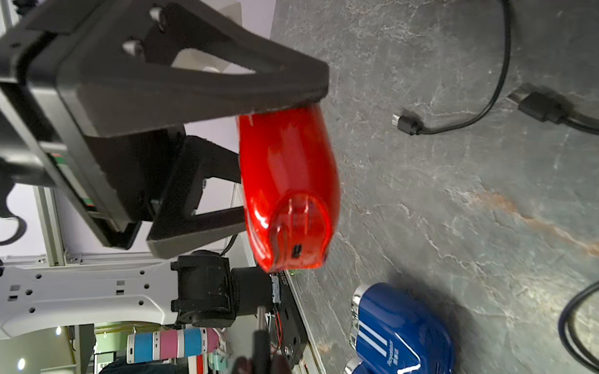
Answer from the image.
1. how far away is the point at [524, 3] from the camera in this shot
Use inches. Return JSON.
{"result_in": 7.0}
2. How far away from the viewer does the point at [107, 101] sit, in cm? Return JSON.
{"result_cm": 8.5}
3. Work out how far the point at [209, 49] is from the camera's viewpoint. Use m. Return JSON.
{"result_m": 0.116}
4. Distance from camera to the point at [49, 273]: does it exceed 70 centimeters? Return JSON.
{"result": false}
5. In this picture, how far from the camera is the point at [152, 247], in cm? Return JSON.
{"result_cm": 14.0}
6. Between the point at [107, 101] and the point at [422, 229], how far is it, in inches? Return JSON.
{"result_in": 8.0}
